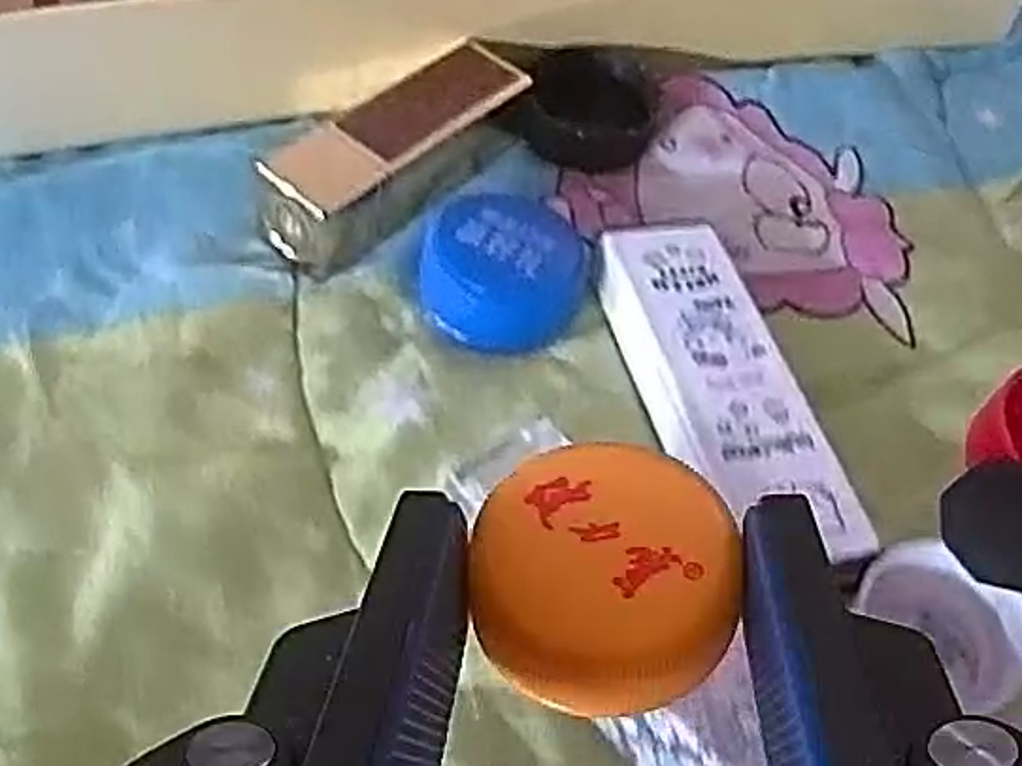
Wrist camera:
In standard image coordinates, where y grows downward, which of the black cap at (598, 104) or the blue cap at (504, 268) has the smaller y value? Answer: the black cap
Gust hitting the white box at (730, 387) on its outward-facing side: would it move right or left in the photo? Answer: left
